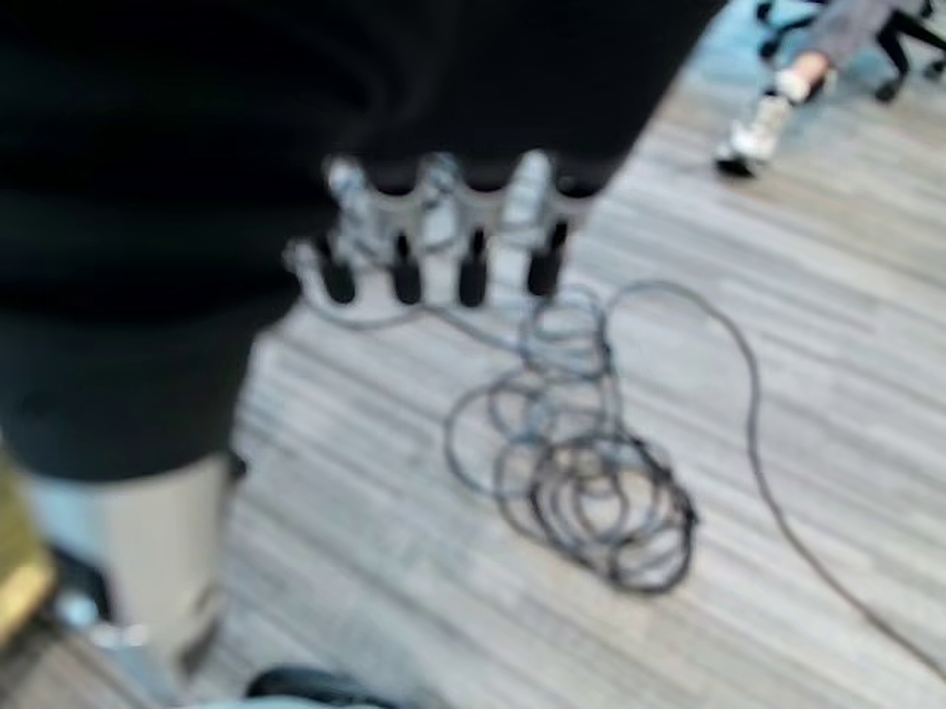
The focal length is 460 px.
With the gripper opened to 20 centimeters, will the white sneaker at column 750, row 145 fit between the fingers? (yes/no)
Yes.
